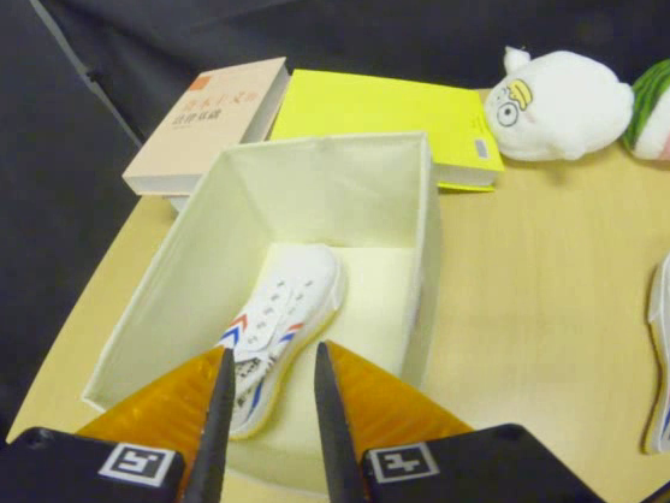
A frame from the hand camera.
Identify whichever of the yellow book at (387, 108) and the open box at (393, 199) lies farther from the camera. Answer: the yellow book
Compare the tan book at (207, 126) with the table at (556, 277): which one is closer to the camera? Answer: the table
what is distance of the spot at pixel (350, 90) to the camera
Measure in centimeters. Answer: 45.9cm
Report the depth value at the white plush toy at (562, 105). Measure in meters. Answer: 0.358m
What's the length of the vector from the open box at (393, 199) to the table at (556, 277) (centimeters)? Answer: 20.1cm
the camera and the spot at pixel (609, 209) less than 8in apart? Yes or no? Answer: no
